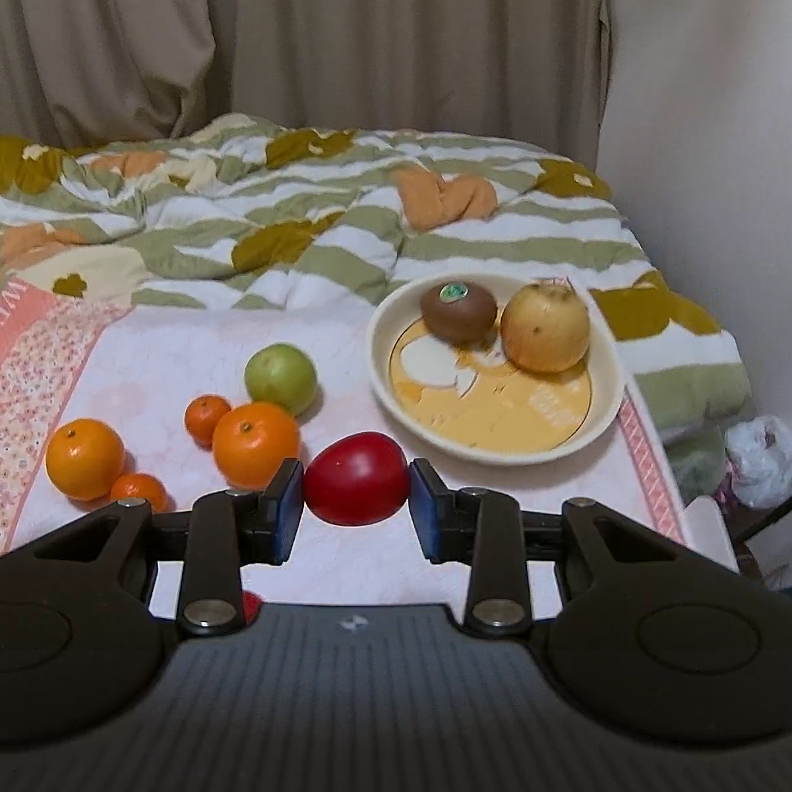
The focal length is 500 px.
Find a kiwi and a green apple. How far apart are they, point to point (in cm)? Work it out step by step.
Kiwi: at (461, 312), depth ≈ 37.9 cm
Green apple: at (281, 374), depth ≈ 33.7 cm
Gap across the image ≈ 14.2 cm
Depth gap = 37.9 - 33.7 = 4.2 cm
Straight-line distance = √(gap across the image² + depth gap²) = √(14.2² + 4.2²) = 14.8 cm
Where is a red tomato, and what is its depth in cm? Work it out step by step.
Position in the image: (358, 479)
Opposite edges: (350, 435), (361, 525)
Apparent span = √((361 - 350)² + (525 - 435)²) = 91 px
Actual span ≈ 2.6 cm
Distance from the camera = focal length × actual span / apparent span = 500 × 2.6 / 91 = 14.3 cm
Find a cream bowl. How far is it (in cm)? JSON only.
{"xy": [398, 309], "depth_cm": 40.5}
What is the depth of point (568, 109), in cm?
126.7
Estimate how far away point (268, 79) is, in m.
1.278
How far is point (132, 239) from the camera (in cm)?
92.6
